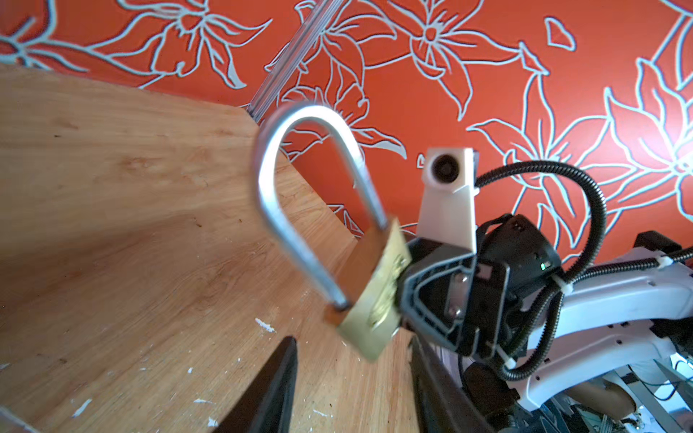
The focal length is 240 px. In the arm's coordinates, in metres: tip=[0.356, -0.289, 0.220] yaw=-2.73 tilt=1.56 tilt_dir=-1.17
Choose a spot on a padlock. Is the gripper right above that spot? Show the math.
Padlock: pixel (362, 311)
Spot straight below the gripper: below the image
Error right in the image ≈ 0.003 m
Error up in the image ≈ 0.014 m
Image right, in the arm's axes = (cos(yaw), sin(yaw)) = (cos(-2.73), sin(-2.73)) = (-0.916, -0.400)
Image up, in the arm's axes = (-sin(yaw), cos(yaw)) = (0.400, -0.916)
Move = error right × image right + error up × image up = 0.003 × (-0.916, -0.400) + 0.014 × (0.400, -0.916) = (0.003, -0.014) m
Goal = tip + move = (0.356, -0.289) + (0.003, -0.014) = (0.359, -0.303) m
Distance to move = √(0.003² + (-0.014)²) = 0.014 m
Lined up (within 0.02 m)? 0.014 < 0.02, so yes
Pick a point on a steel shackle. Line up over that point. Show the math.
Steel shackle: pixel (292, 113)
Spot straight below the gripper: below the image
Error right in the image ≈ -0.064 m
Error up in the image ≈ 0.016 m
Image right, in the arm's axes = (cos(yaw), sin(yaw)) = (cos(-2.73), sin(-2.73)) = (-0.916, -0.400)
Image up, in the arm's axes = (-sin(yaw), cos(yaw)) = (0.400, -0.916)
Move = error right × image right + error up × image up = -0.064 × (-0.916, -0.400) + 0.016 × (0.400, -0.916) = (0.065, 0.011) m
Goal = tip + move = (0.356, -0.289) + (0.065, 0.011) = (0.421, -0.278) m
Distance to move = √(0.065² + 0.011²) = 0.066 m
Already lined up (within 0.02 m)? 0.066 ≥ 0.02, so no
